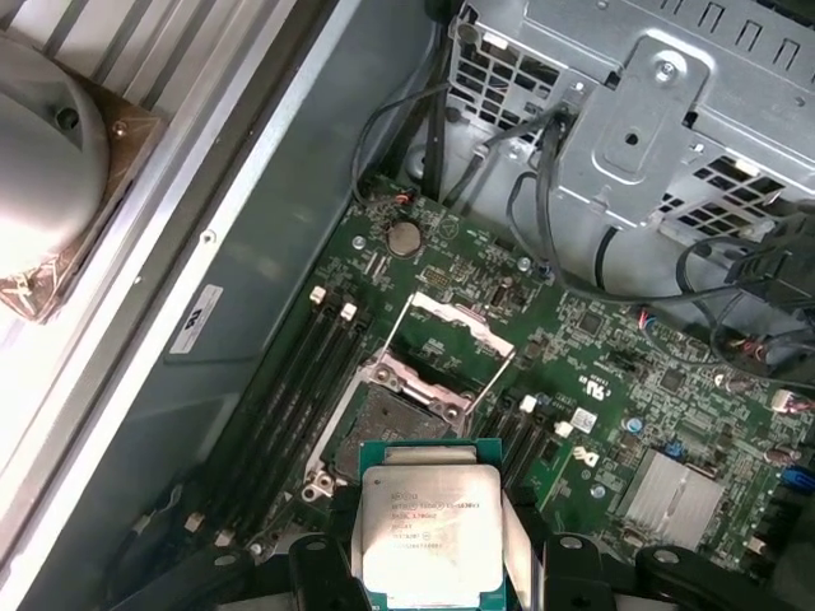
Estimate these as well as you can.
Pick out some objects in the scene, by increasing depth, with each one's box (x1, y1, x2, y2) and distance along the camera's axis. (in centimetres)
metal CPU socket: [362, 465, 503, 608]; 15.3 cm
black cable: [536, 113, 744, 304]; 24.6 cm
black cable: [506, 171, 540, 263]; 26.1 cm
black cable: [350, 83, 451, 202]; 27.8 cm
silver heatsink: [618, 449, 725, 550]; 28.4 cm
gray dome-shaped device: [0, 37, 108, 276]; 28.9 cm
black cable: [442, 112, 553, 207]; 28.9 cm
black cable: [675, 235, 756, 328]; 29.2 cm
black memory slot: [503, 425, 546, 488]; 29.3 cm
green motherboard: [248, 179, 811, 568]; 29.5 cm
black cable: [709, 295, 815, 391]; 29.5 cm
black memory slot: [476, 405, 509, 438]; 29.5 cm
black memory slot: [502, 418, 532, 477]; 29.5 cm
black memory slot: [236, 325, 364, 536]; 30.0 cm
black memory slot: [224, 316, 343, 524]; 30.1 cm
black memory slot: [204, 308, 320, 499]; 30.2 cm
black memory slot: [208, 307, 337, 522]; 30.3 cm
black cable: [593, 227, 619, 290]; 31.0 cm
black cable: [420, 27, 452, 201]; 32.0 cm

